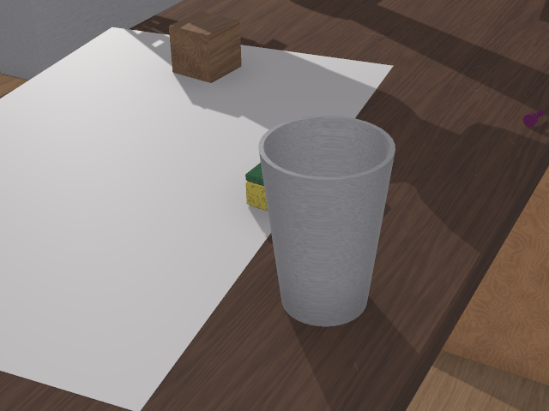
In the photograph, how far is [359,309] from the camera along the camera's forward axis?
1.818 feet

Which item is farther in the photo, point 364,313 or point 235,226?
point 235,226

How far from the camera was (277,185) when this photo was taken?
1.631 feet

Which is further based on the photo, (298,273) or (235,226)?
(235,226)

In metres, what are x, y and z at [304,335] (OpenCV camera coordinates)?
(0.019, 0.081, 0.543)

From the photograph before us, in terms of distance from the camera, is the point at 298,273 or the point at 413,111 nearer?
the point at 298,273

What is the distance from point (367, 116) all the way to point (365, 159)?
0.873ft

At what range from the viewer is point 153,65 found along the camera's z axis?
2.995 feet

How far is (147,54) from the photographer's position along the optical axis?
939mm

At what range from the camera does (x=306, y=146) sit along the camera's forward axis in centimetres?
55.1

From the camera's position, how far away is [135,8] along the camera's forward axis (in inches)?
126.59

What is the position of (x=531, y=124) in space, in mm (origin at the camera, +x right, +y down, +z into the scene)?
(229, -72, 775)

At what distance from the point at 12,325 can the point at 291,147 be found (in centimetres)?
21.1

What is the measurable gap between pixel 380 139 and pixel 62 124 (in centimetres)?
37.7

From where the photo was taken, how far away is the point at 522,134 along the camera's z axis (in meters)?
0.766

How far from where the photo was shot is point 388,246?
2.047 ft

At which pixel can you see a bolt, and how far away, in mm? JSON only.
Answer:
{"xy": [532, 118], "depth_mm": 772}

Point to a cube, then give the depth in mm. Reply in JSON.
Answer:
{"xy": [205, 46], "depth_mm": 852}

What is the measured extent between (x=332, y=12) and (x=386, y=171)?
58.4 centimetres
